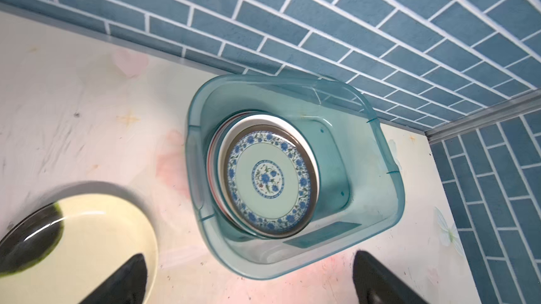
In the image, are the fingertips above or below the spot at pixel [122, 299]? Above.
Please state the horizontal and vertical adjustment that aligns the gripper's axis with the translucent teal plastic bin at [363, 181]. Right by 0.245 metres, then down by 0.200 metres.
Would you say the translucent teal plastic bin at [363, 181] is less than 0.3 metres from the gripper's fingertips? No.
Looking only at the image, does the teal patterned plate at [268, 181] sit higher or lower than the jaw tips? Higher.
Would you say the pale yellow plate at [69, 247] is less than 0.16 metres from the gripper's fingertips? No.
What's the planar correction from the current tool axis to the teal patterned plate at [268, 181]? Right by 0.029 metres, then down by 0.115 metres.
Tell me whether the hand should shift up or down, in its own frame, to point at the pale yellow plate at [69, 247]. Down.
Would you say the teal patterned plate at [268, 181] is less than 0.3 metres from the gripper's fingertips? Yes.
